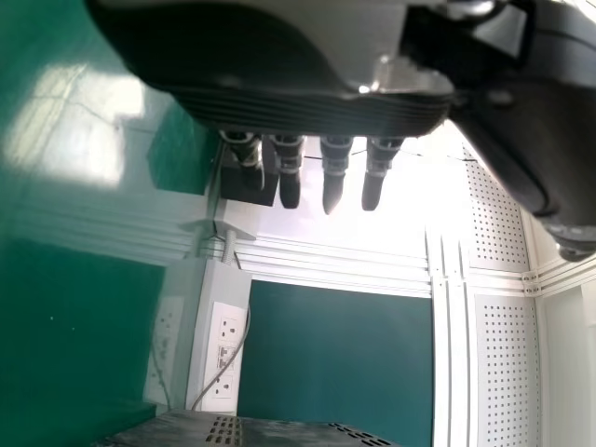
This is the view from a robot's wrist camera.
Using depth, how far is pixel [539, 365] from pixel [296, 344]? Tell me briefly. About 68.7 cm, straight-line.
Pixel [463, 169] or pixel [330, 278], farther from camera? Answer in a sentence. I'd go with pixel [463, 169].
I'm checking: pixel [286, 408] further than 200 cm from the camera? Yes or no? No
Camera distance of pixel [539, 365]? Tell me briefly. Approximately 82.3 cm.
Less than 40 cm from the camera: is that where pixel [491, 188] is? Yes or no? No
